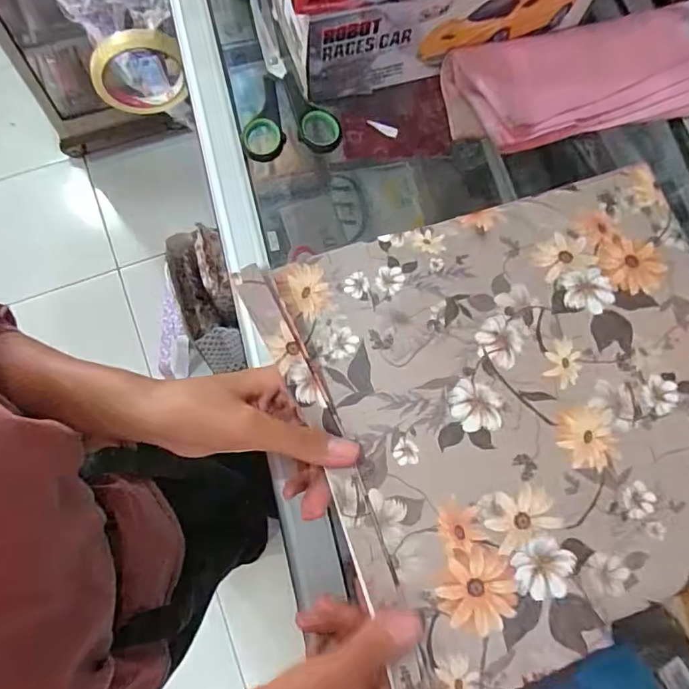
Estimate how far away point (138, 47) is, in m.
0.492
